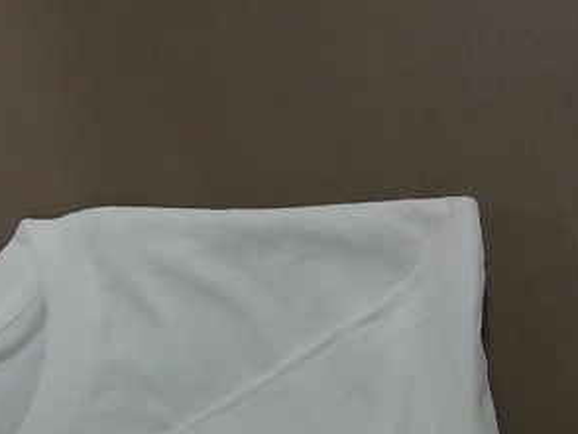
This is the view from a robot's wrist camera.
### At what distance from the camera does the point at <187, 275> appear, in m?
0.384 m.

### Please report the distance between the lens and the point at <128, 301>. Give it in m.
0.392 m.

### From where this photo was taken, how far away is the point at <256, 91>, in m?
0.386 m.

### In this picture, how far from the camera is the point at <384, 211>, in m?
0.358 m.

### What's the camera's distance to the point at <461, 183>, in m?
0.355 m.

